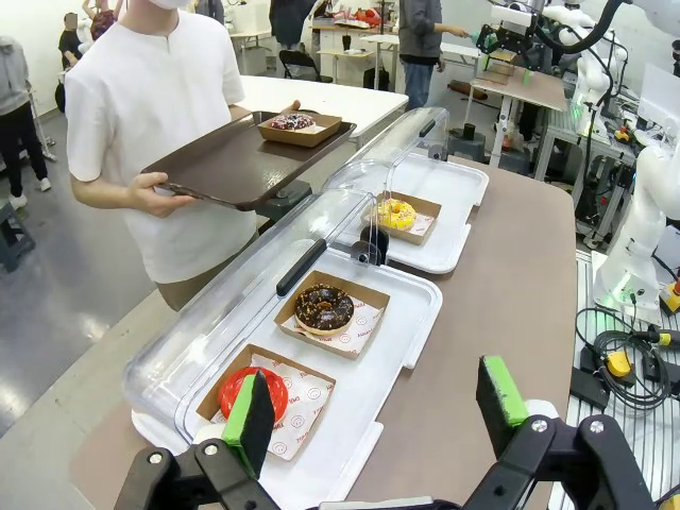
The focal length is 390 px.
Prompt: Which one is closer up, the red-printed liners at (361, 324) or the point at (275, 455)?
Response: Pretty sure it's the point at (275, 455).

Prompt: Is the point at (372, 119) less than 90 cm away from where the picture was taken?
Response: No.

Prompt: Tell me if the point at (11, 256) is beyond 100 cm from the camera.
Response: Yes.

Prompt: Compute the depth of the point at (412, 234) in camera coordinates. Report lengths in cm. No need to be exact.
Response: Roughly 74 cm from the viewpoint.

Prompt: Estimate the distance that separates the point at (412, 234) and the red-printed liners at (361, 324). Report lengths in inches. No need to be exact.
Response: Straight line: 9 in.

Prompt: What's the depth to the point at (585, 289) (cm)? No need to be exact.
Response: Roughly 88 cm.

